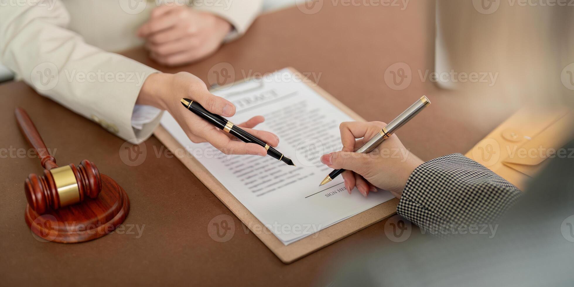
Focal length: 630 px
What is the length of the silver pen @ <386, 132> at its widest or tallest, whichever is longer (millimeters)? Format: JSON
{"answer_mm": 136}

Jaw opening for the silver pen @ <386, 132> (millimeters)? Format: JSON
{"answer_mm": 10}

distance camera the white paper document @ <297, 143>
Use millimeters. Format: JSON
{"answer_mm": 719}

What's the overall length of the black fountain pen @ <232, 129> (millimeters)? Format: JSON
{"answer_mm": 132}

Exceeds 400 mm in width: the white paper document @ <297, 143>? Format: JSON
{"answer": false}

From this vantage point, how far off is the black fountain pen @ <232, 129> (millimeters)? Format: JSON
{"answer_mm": 643}

